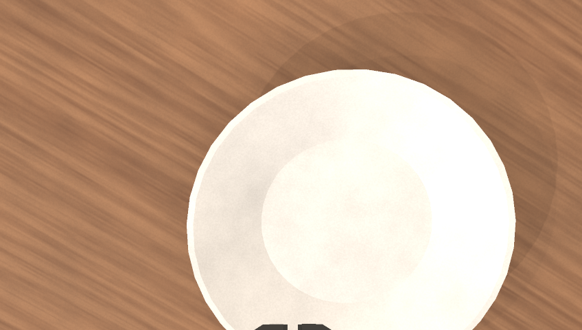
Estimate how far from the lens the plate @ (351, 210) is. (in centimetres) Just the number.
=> 24.9
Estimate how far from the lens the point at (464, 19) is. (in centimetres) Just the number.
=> 23.4
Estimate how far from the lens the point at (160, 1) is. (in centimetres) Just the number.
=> 23.5
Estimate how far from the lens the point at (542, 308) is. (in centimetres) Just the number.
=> 26.2
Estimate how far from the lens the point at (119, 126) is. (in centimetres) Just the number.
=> 24.7
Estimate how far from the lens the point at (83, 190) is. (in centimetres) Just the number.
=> 25.4
